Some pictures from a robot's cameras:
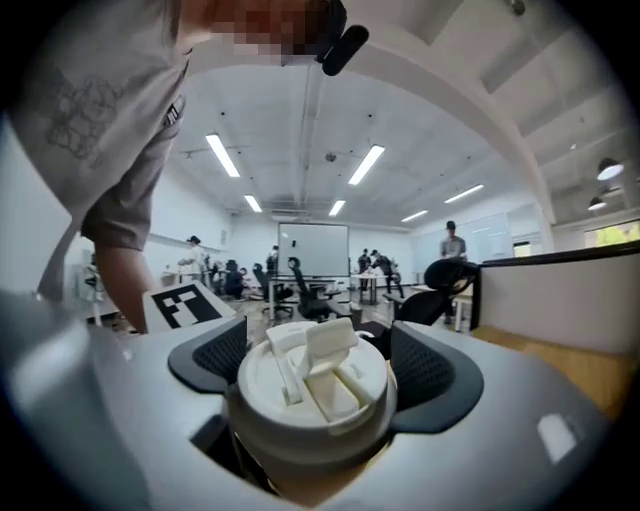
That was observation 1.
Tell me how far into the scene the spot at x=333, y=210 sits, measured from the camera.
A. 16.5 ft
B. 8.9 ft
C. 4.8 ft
A
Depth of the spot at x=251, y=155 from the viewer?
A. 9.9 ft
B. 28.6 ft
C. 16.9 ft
A
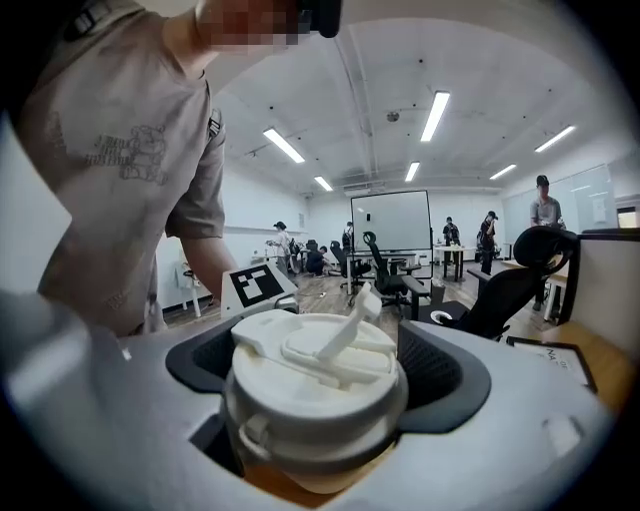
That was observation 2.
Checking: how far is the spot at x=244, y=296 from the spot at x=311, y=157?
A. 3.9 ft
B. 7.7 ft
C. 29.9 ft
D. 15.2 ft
D
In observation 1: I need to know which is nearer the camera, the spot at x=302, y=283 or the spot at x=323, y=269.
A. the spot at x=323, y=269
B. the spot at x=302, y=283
B
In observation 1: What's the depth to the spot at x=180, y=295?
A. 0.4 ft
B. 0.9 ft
A
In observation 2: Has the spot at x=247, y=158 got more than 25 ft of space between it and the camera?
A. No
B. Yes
A
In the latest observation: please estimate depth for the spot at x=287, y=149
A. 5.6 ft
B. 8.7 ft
B
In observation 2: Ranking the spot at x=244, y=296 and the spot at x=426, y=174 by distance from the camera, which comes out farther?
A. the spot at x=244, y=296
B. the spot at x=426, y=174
B
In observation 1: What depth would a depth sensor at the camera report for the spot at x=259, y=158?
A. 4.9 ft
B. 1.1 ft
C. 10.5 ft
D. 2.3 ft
C
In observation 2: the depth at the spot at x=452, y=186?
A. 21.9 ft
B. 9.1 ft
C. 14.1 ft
C
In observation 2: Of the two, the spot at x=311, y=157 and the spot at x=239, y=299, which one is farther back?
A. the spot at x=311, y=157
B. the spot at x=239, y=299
A
